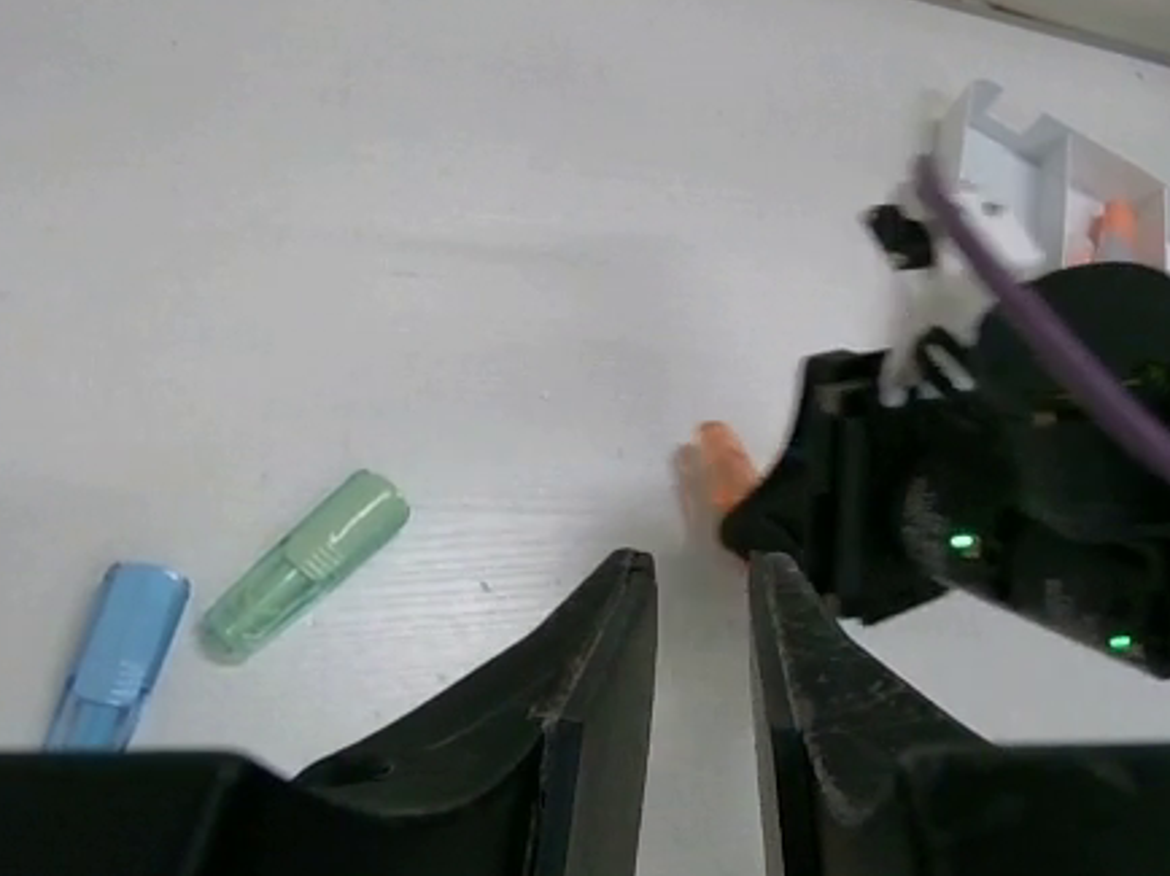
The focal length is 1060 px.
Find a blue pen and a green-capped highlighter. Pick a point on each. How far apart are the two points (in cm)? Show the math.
Blue pen: at (144, 597), depth: about 34.8 cm
Green-capped highlighter: at (365, 510), depth: about 39.3 cm
Offset in the image plane: about 6.4 cm
Depth offset = 39.3 - 34.8 = 4.5 cm
Total distance = sqrt(offset in the image plane^2 + depth offset^2) = sqrt(6.4^2 + 4.5^2) = 7.8 cm
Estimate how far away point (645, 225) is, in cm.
53.2
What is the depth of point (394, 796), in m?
0.066
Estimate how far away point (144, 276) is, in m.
0.409
